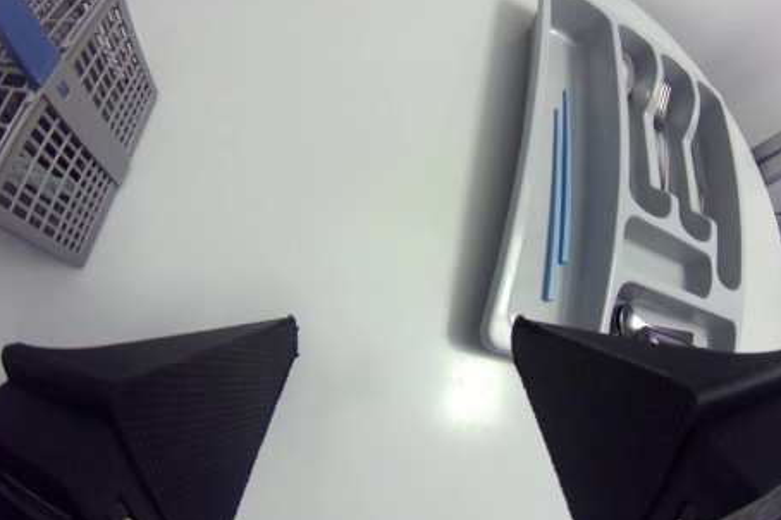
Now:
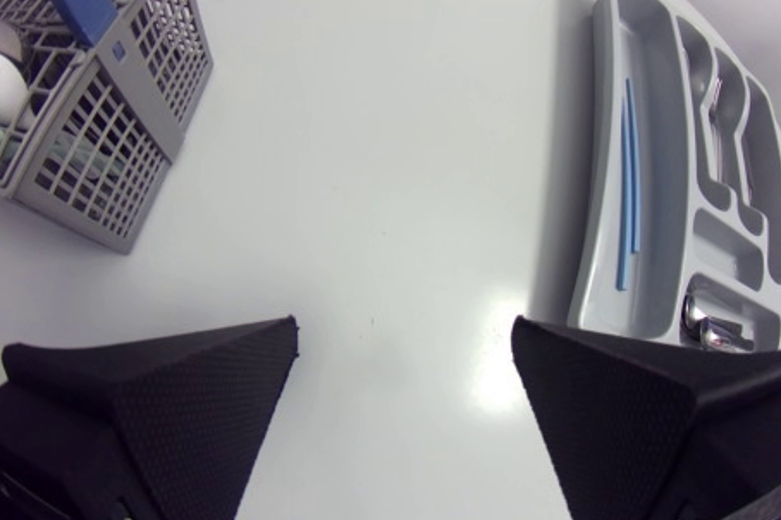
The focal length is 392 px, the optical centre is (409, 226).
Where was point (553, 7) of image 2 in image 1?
[489, 23]
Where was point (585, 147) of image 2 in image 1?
[512, 160]
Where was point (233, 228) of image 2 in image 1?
[170, 243]
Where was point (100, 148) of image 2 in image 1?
[52, 172]
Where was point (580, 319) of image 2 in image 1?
[492, 331]
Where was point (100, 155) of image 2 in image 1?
[52, 178]
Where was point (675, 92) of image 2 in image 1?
[611, 101]
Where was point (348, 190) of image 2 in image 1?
[272, 208]
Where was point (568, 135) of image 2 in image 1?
[494, 149]
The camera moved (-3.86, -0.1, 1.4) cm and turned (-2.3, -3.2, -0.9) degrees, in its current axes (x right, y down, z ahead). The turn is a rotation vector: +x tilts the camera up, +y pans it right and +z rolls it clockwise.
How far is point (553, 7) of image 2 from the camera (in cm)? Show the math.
Match in image 1: (489, 23)
Lens distortion: too large to triangulate
Depth ≈ 33.2 cm
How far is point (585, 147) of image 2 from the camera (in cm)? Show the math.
Match in image 1: (512, 160)
Lens distortion: too large to triangulate
Depth ≈ 28.5 cm
